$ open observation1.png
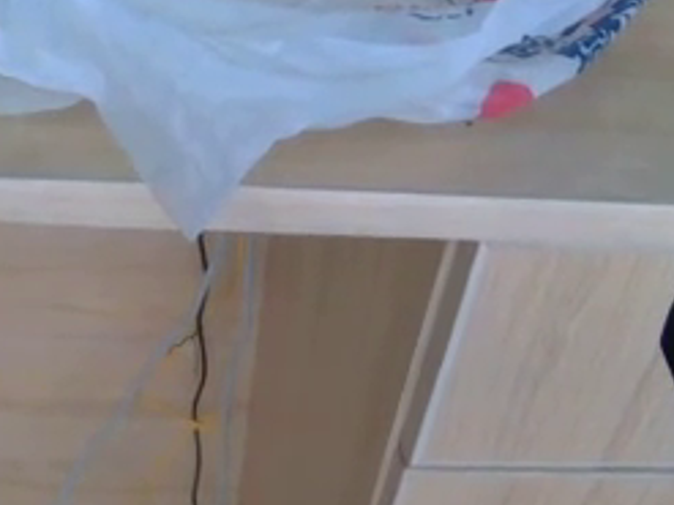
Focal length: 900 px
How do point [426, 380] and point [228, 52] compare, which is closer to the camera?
point [228, 52]
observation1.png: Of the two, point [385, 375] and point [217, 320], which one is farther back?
point [217, 320]
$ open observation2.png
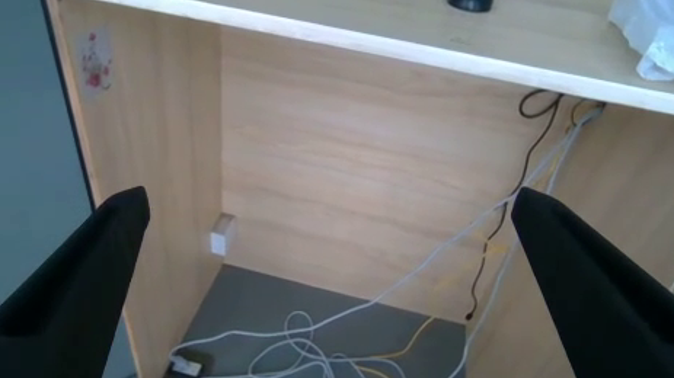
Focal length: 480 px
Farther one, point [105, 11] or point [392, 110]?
point [392, 110]
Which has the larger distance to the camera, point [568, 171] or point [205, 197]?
point [205, 197]
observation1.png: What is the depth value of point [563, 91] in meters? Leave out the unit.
0.377
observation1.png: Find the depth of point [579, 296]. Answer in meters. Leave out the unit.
0.332
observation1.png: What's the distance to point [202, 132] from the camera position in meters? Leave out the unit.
0.249
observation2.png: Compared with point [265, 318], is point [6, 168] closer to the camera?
No
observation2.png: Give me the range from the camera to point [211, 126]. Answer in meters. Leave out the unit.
0.999
